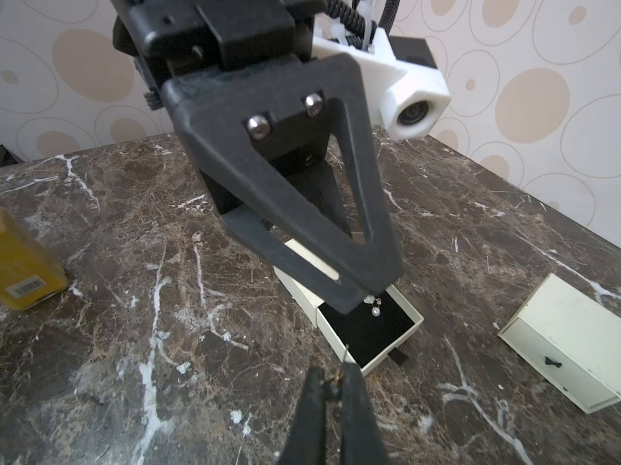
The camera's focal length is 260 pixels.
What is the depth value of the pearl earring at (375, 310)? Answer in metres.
0.239
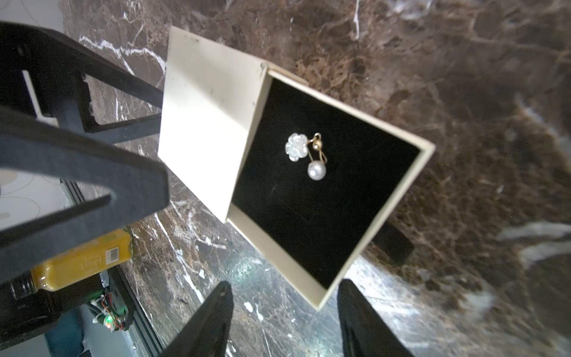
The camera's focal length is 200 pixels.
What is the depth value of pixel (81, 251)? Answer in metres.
0.246
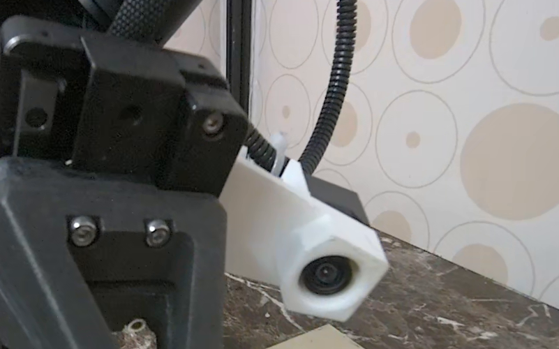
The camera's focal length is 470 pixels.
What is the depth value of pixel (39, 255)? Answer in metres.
0.100
